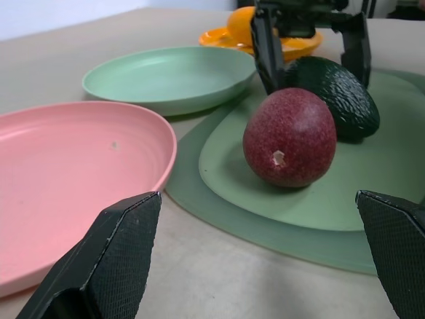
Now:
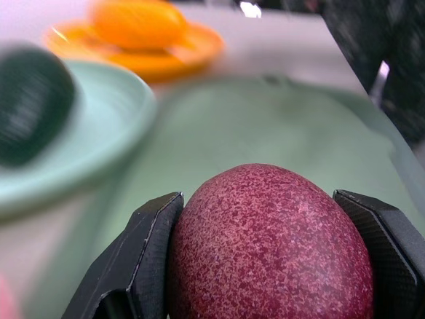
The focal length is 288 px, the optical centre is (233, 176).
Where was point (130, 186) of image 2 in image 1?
[231, 110]
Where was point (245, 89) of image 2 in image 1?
hidden
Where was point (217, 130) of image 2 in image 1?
hidden
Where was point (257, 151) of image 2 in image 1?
hidden
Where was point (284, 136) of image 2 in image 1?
hidden
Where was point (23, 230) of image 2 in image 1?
[172, 121]
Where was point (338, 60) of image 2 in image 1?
out of view
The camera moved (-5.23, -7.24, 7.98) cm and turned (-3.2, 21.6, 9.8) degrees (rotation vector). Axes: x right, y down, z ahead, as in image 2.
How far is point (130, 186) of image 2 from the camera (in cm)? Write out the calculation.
Same point in image 1: (231, 110)
Lens distortion: small
With the camera's turn undone = (231, 110) rotated by (3.2, -21.6, -9.8) degrees = (102, 98)
Disparity in y = 98 - 186 = -88 px
Pixels from centre = 98 - 176 = -78 px
Depth = (focal length · move down - pixels from centre · move ahead) / disparity = (288 · (-7.24) - (-78) · 7.98) / (-88) = (-2085.12 - (-622.44)) / (-88) = -1462.68 / (-88) = 16.6 cm
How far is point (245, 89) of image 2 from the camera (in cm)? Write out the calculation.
Same point in image 1: hidden, so can't triangulate
Depth ≈ 27.9 cm
